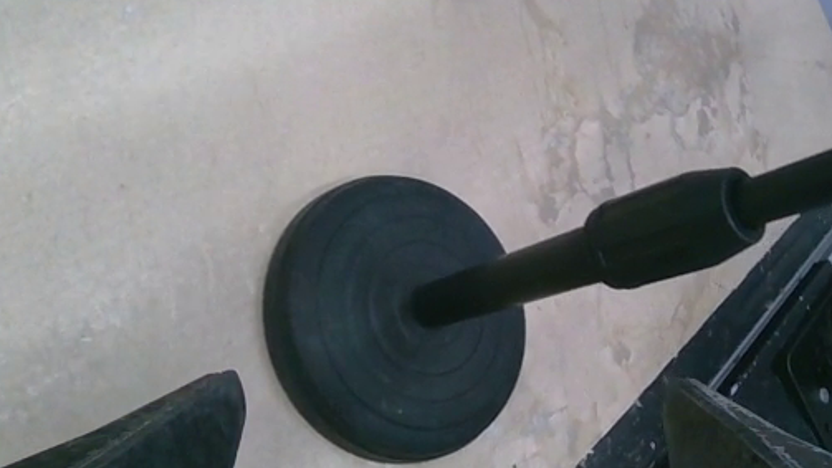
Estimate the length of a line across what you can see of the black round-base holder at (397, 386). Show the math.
True span ≈ 10.4 cm
Edge pixels: (349, 184), (435, 457)
Span in the image = √((435 - 349)² + (457 - 184)²) = 286 px
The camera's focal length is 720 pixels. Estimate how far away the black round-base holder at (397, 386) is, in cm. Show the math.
Depth = focal length · true span / span in the image = 720 · 10.4 / 286 = 26.2 cm
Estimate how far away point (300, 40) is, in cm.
27.9
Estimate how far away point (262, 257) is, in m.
0.248
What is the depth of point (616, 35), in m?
0.418
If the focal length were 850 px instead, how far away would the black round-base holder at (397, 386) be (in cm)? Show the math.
Depth = focal length · true span / span in the image = 850 · 10.4 / 286 = 30.9 cm
